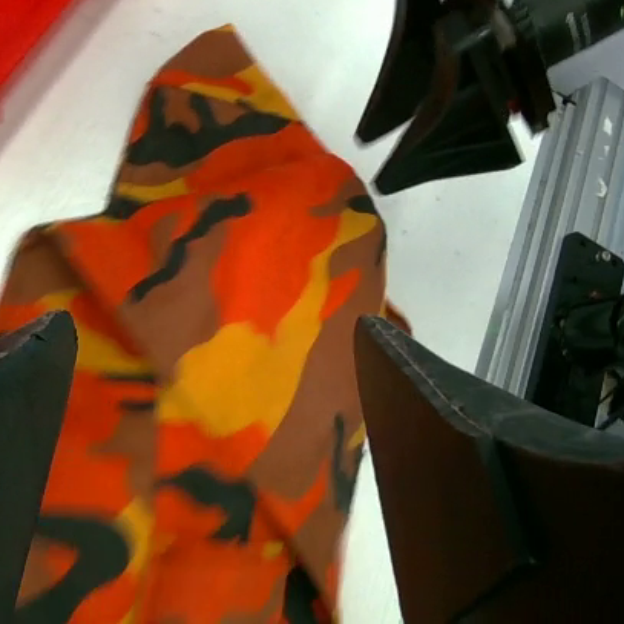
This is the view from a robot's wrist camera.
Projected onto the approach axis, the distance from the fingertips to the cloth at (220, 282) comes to 6.2 inches.
